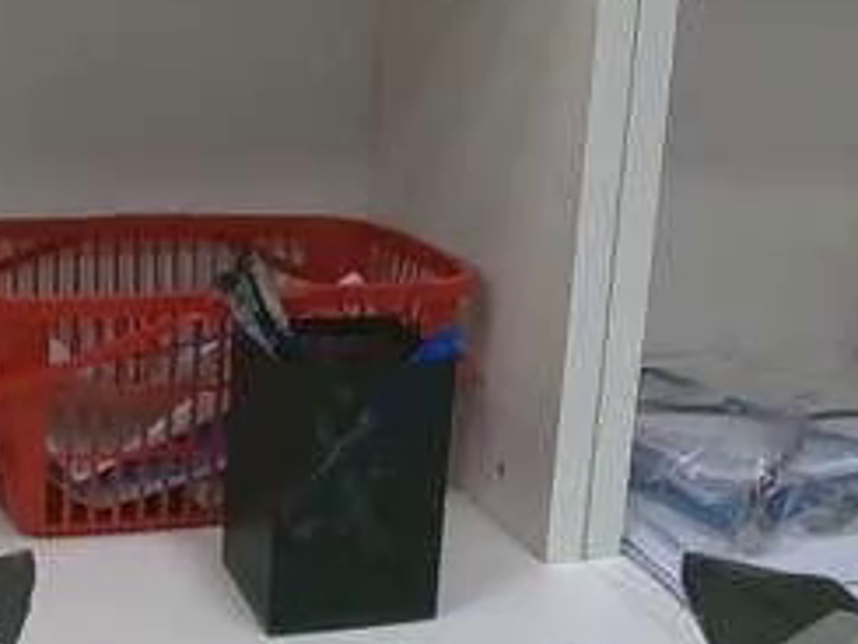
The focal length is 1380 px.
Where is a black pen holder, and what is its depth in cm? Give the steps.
Location: (337, 432)
Endpoints: (329, 627), (347, 320)
Apparent span = √((347 − 329)² + (627 − 320)²) = 308 px
Physical span ≈ 12.6 cm
Depth = focal length × physical span ÷ apparent span = 1380 × 12.6 ÷ 308 = 56.5 cm
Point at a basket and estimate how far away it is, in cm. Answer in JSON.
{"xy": [82, 334], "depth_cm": 58.0}
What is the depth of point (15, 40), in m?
0.723
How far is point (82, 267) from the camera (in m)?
0.745
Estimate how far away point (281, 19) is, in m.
0.767
